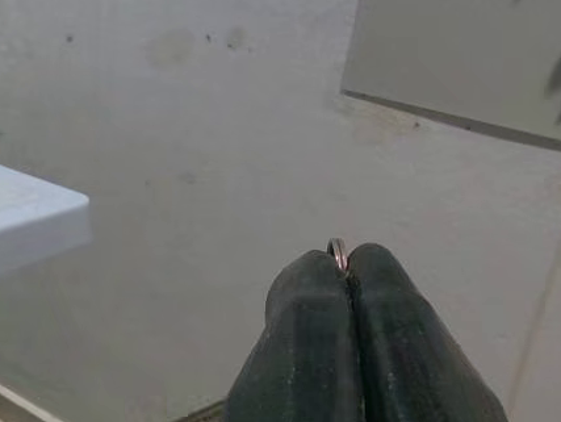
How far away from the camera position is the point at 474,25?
1.598 feet

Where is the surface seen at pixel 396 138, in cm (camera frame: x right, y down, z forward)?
(12.1, -7.6, 55.9)

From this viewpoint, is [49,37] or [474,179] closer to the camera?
[474,179]

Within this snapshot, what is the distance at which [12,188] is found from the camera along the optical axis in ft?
1.60

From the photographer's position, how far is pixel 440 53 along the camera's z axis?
51.2 centimetres

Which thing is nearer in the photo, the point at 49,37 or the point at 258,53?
the point at 258,53

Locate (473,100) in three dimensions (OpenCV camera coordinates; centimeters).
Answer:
(18.4, -10.5, 50.6)

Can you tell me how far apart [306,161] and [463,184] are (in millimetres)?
182

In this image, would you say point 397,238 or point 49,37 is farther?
point 49,37

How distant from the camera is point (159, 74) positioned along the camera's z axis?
707mm

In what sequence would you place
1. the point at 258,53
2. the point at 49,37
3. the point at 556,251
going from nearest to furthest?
the point at 556,251
the point at 258,53
the point at 49,37

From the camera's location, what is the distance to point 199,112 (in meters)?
0.69

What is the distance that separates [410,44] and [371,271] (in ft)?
1.60

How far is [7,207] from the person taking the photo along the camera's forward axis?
445 millimetres

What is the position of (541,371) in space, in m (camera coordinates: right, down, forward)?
(0.271, 0.166, 0.532)

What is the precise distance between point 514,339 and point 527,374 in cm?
4.0

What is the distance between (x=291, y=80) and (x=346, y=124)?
0.08 metres

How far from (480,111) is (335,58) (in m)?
0.16

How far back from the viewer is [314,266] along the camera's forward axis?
0.09m

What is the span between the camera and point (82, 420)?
3.180 feet

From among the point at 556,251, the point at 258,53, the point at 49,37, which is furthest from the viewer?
the point at 49,37

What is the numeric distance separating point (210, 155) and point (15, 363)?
661 mm

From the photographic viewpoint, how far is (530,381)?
1.773 ft
